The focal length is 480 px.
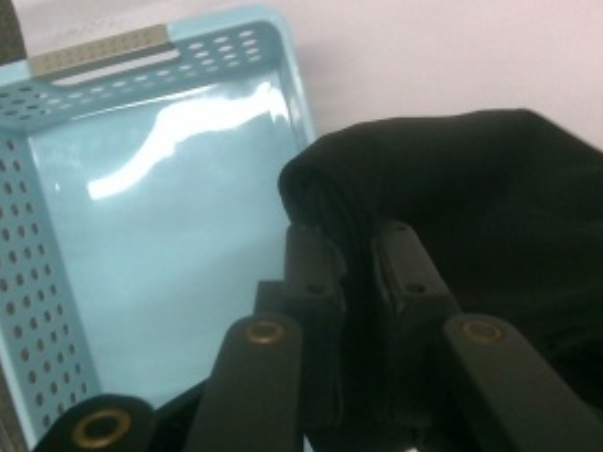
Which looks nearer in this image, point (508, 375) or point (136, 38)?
point (508, 375)

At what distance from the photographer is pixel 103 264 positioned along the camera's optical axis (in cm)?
35.5

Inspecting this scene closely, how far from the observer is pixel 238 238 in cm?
35.6

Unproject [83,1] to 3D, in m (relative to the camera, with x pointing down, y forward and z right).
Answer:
(-0.158, 0.336, -0.154)

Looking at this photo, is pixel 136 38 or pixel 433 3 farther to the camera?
pixel 433 3

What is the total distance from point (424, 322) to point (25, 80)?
272 millimetres

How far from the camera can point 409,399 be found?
80 mm

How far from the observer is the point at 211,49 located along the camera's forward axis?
0.286 m

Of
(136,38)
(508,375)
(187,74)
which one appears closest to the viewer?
(508,375)

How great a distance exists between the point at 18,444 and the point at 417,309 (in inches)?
47.99

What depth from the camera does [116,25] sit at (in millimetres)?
339

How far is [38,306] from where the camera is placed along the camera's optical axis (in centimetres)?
31.6

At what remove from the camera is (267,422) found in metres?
0.054

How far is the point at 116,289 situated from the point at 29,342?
71mm

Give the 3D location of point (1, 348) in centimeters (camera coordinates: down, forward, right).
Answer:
(7.2, 27.7, -17.5)

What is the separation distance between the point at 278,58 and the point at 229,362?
0.898ft

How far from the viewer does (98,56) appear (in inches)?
10.29

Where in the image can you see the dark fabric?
[539,227]
